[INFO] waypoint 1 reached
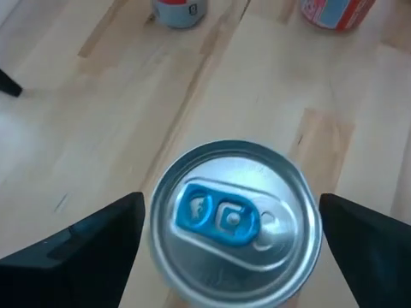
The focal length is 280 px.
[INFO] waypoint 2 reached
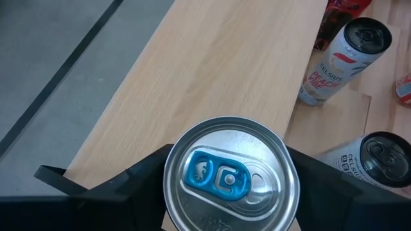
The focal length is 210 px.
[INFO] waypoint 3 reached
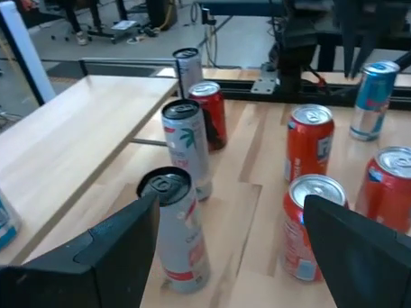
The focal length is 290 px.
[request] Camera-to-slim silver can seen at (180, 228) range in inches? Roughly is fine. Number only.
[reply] 11
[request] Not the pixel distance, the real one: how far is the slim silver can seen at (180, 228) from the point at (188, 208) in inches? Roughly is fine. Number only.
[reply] 1
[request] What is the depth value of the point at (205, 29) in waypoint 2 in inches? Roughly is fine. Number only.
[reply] 11
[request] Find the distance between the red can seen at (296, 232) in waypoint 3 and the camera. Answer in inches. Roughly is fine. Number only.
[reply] 12
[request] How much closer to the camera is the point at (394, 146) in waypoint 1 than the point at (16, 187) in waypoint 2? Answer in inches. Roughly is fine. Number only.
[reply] 38
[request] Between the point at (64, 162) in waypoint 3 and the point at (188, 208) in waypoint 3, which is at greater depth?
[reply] point at (64, 162) in waypoint 3
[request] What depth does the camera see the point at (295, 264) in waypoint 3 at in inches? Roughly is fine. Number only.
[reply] 13
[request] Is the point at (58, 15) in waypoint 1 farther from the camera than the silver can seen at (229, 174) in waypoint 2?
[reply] Yes
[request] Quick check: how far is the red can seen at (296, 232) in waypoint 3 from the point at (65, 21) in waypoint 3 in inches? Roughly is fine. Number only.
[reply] 235
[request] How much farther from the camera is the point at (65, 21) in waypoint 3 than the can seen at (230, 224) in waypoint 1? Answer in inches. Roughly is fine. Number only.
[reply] 198
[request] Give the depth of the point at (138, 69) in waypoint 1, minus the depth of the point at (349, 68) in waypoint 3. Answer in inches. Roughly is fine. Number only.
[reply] -3
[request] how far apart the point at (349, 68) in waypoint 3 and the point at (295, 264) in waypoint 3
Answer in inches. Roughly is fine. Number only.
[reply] 9
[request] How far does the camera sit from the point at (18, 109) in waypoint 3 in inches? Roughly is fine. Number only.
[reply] 110
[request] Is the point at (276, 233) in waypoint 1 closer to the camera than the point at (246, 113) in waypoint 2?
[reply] Yes
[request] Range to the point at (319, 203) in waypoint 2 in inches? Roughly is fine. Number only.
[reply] 3
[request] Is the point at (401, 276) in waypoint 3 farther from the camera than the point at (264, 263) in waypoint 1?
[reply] No
